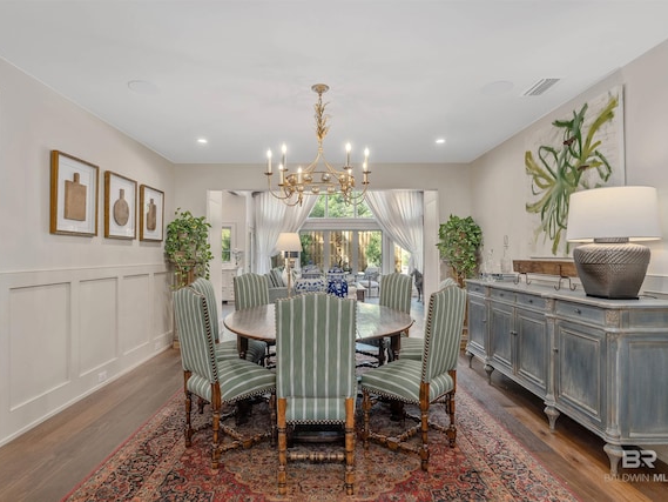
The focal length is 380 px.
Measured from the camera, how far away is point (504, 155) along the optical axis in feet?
14.6

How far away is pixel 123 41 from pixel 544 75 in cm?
285

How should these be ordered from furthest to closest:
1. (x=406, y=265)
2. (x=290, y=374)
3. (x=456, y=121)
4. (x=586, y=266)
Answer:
(x=406, y=265) > (x=456, y=121) > (x=586, y=266) > (x=290, y=374)

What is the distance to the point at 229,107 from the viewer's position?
334 centimetres

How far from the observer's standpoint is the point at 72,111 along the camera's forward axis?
10.5 feet

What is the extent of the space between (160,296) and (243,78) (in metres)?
3.13

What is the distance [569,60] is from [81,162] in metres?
3.86

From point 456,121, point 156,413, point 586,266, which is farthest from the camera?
point 456,121

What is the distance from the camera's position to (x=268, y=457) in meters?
2.37

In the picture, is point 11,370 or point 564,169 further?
point 564,169

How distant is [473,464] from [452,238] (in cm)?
314

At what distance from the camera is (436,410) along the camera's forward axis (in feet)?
10.2

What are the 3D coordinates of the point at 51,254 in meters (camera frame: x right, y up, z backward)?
(-2.20, -0.03, -2.94)

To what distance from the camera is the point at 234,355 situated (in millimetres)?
2998

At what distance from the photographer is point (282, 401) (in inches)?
81.4

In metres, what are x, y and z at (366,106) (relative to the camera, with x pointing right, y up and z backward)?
(0.28, 1.24, -3.33)

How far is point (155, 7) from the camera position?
6.55ft

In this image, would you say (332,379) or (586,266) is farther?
(586,266)

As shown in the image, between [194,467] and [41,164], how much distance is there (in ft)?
8.06

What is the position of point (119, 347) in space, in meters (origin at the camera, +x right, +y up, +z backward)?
(-2.18, -0.97, -3.84)

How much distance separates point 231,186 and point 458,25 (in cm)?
386

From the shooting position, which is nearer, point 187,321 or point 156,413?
point 187,321

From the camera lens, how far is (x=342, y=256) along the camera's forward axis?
33.0 feet
